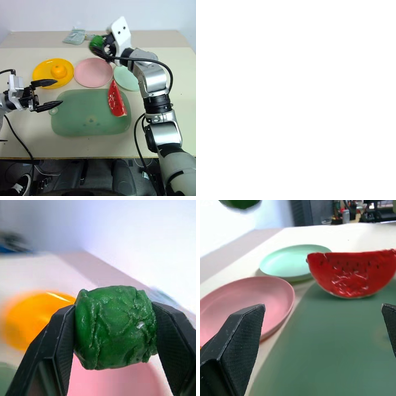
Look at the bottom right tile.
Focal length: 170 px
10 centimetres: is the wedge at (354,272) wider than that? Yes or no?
no
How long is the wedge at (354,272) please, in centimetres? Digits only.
13.7
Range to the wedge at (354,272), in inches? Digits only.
11.3
